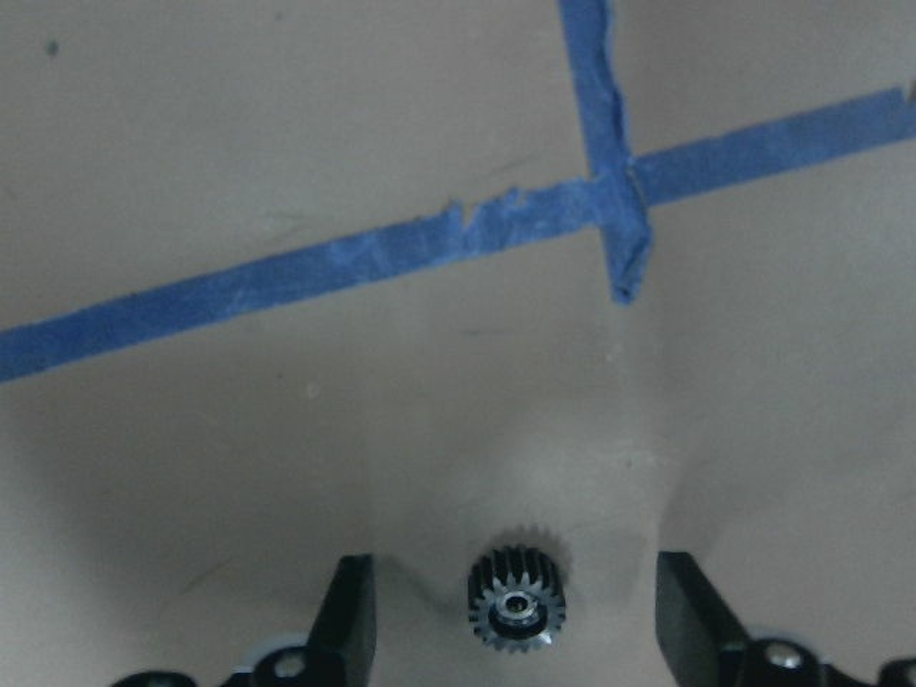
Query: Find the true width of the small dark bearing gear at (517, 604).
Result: 2.1 cm, roughly.
